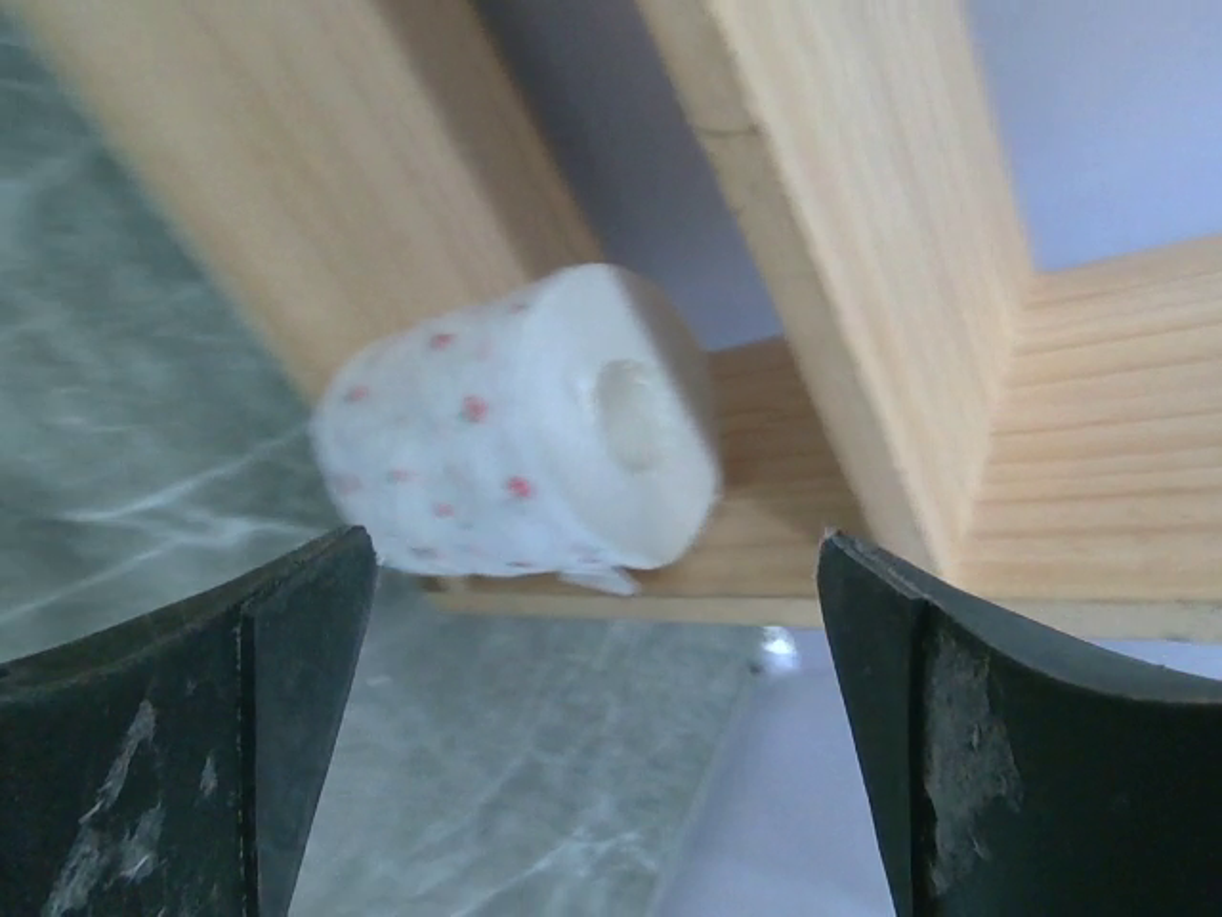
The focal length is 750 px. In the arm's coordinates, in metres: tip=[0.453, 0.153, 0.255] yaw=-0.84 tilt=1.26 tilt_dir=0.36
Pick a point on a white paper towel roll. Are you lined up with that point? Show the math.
White paper towel roll: at (527, 430)
Spot straight below the gripper: (166, 573)
Offset right in the picture: about 0.044 m
Offset up in the picture: about 0.041 m
Picture right, in the arm's axes = (cos(yaw), sin(yaw)) = (cos(-0.84), sin(-0.84)) = (0.667, -0.745)
Picture up, in the arm's axes = (-sin(yaw), cos(yaw)) = (0.745, 0.667)
Move = offset right * picture right + offset up * picture up = 0.044 * (0.667, -0.745) + 0.041 * (0.745, 0.667) = (0.060, -0.005) m
Goal = tip + move = (0.453, 0.153) + (0.060, -0.005) = (0.513, 0.148) m
Distance to move = sqrt(0.060^2 + (-0.005)^2) = 0.060 m
Lined up (within 0.02 m)? 0.060 >= 0.02, so no
